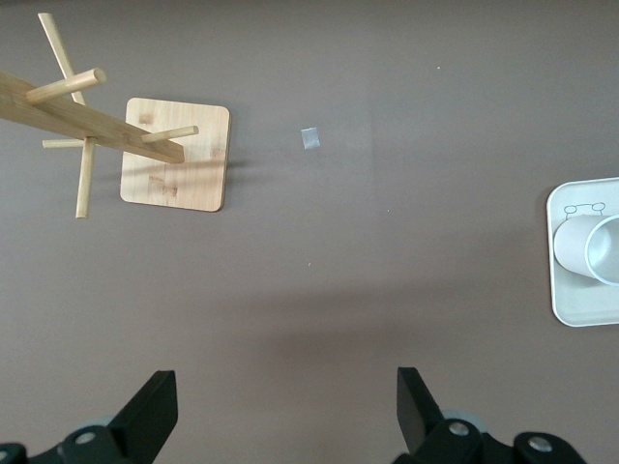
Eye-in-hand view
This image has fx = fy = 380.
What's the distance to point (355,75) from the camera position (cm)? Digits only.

55.9

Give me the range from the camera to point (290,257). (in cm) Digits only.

58.6

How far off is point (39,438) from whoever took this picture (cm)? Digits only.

63.1

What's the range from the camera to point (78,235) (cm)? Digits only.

60.0

